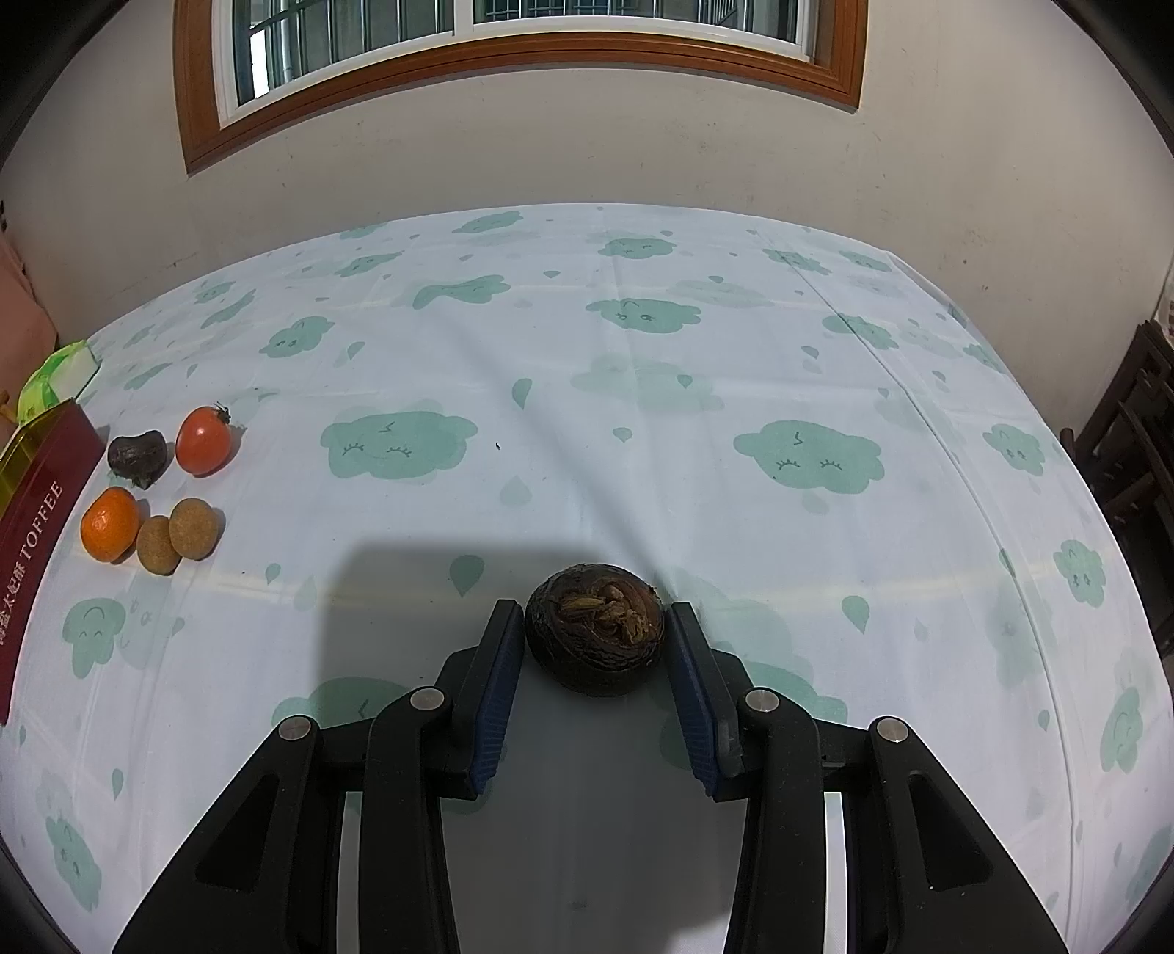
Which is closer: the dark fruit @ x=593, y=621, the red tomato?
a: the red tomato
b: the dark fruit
b
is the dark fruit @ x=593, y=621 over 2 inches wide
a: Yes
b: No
b
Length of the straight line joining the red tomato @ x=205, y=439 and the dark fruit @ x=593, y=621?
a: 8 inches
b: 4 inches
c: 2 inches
a
